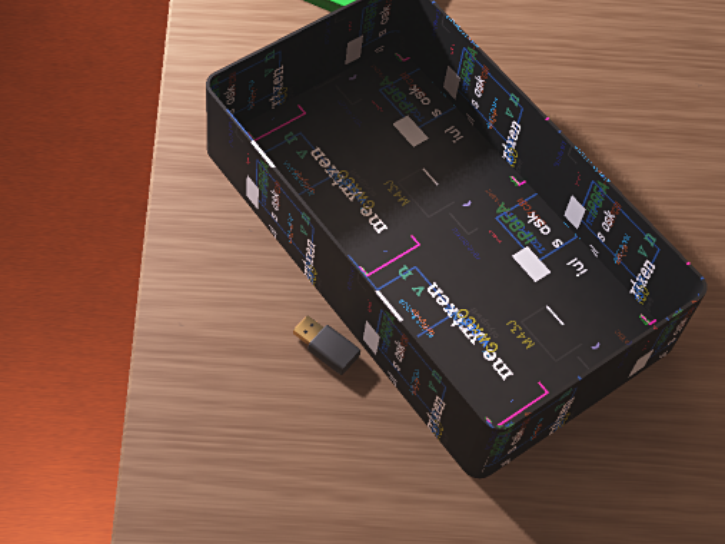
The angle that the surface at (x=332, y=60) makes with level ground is 90 deg.
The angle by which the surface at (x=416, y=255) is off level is 0 deg.
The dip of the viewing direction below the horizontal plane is 59 deg.
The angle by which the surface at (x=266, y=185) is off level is 90 deg.
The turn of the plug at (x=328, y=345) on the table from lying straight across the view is 38 deg.
